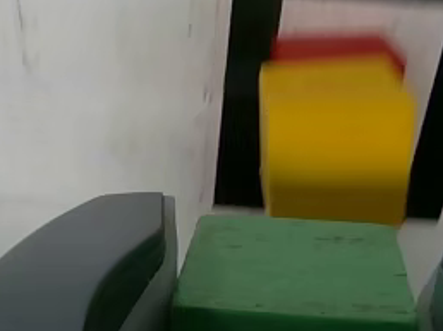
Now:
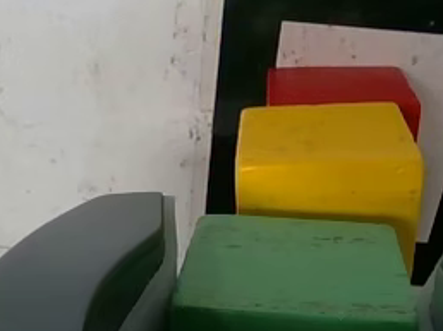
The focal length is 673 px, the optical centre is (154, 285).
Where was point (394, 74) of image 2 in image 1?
[378, 38]
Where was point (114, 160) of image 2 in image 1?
[137, 120]
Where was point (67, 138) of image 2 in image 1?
[96, 102]
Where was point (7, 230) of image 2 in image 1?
[39, 188]
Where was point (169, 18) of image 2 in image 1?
out of view
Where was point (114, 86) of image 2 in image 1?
[138, 54]
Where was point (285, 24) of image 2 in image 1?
out of view
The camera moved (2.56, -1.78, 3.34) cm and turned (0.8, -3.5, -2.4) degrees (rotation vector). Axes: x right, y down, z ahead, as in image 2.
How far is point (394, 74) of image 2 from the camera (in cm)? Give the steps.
Match in image 1: (378, 38)
Lens distortion: small
Corrected for the turn = (378, 38) rotated by (-0.8, 3.5, 2.4) degrees = (434, 54)
Shift in x = 434 - 394 = 40 px
Pixels from centre = 434 - 154 = 280 px
Depth = (focal length × move right - pixels from centre × move ahead) / shift = (673 × 2.56 - 280 × 3.34) / 40 = (1722.88 - 935.2) / 40 = 787.68 / 40 = 19.7 cm
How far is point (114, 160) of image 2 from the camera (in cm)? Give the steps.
Match in image 1: (137, 120)
Lens distortion: small
Corrected for the turn = (137, 120) rotated by (-0.8, 3.5, 2.4) degrees = (185, 130)
Shift in x = 185 - 114 = 71 px
Pixels from centre = 185 - 154 = 31 px
Depth = (focal length × move right - pixels from centre × move ahead) / shift = (673 × 2.56 - 31 × 3.34) / 71 = (1722.88 - 103.54) / 71 = 1619.34 / 71 = 22.8 cm
